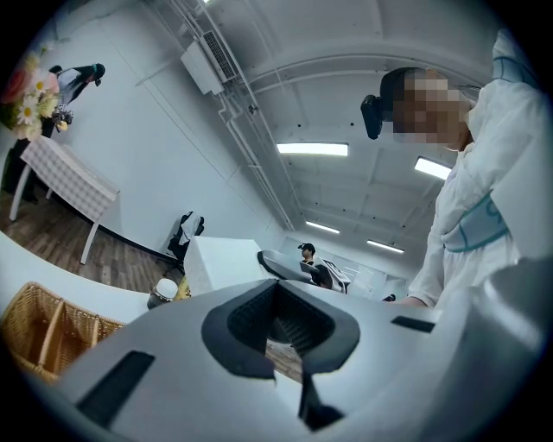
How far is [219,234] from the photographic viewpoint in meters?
2.940

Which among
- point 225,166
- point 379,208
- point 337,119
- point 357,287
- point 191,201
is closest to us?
point 337,119

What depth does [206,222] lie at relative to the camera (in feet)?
8.574

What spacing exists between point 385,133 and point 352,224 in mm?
3470

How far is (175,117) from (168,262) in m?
2.534

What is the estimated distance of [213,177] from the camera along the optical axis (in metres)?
2.501

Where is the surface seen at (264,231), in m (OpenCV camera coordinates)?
(-0.364, 0.512, 4.561)

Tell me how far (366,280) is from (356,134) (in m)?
4.488

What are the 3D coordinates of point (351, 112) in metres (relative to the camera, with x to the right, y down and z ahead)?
(1.246, -1.719, 1.616)

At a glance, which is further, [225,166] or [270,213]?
[270,213]

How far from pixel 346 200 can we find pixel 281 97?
3.266 metres

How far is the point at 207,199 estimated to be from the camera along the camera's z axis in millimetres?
2523

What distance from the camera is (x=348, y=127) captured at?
1.870 meters

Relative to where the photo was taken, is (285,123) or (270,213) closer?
(285,123)

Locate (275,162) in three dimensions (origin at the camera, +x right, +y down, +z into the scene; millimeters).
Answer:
(1, -1474, 3367)

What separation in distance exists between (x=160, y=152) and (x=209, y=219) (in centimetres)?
160.6

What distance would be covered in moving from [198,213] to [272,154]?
2.160 m

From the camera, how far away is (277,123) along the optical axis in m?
2.478

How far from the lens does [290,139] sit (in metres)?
2.733

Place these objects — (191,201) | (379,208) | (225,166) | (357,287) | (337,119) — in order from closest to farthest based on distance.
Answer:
(337,119) → (191,201) → (225,166) → (379,208) → (357,287)

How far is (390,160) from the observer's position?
6.376ft

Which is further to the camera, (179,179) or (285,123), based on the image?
(285,123)

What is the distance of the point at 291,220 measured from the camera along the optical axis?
17.909ft
